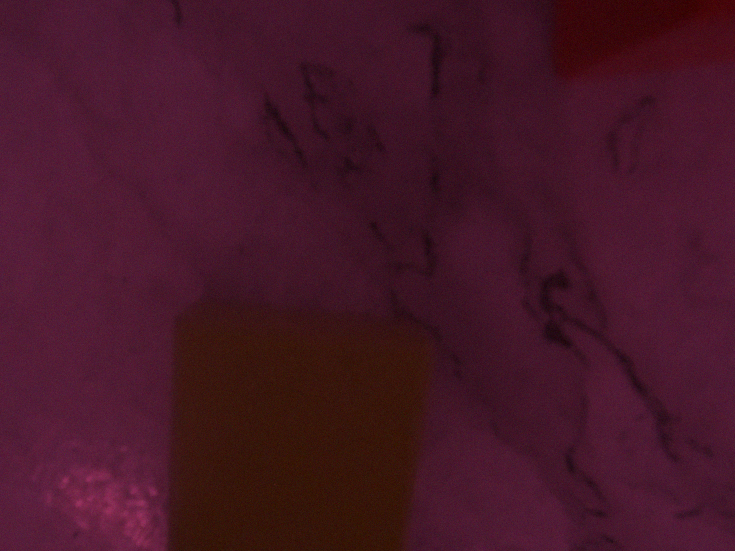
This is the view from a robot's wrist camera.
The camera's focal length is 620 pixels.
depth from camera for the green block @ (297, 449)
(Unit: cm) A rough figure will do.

The camera is separated from the green block @ (297, 449) by 7 cm.

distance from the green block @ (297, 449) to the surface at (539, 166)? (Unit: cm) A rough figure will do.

Between the green block @ (297, 449) and the surface at (539, 166), the distance is 4 cm.

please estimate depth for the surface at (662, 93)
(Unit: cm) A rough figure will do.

The distance from the camera to the surface at (662, 93) comes out to 9 cm.

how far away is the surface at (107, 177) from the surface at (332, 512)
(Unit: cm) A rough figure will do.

The direct distance between the surface at (332, 512) and the surface at (107, 177) works out to 5 cm.

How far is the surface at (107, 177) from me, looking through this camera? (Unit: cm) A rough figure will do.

The depth of the surface at (107, 177) is 8 cm.

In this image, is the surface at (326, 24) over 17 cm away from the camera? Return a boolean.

False

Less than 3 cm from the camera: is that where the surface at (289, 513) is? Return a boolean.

False

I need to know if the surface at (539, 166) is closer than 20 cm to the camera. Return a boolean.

True

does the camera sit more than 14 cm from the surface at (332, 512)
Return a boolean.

False

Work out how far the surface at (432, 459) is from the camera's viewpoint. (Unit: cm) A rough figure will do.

The camera is separated from the surface at (432, 459) by 9 cm.

